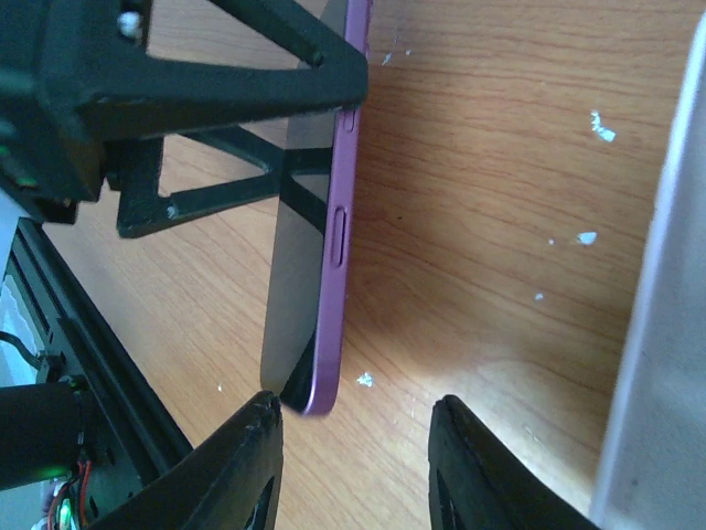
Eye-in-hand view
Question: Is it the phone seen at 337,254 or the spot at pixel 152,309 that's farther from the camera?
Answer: The spot at pixel 152,309

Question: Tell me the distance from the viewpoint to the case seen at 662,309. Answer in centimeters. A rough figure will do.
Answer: 11 centimeters

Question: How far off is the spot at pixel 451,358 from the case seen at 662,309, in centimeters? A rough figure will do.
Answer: 6 centimeters

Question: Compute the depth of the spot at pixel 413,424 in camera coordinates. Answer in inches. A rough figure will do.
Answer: 6 inches

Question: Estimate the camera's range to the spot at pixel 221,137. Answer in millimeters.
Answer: 186 millimeters

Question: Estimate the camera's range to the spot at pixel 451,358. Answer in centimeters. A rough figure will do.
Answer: 14 centimeters

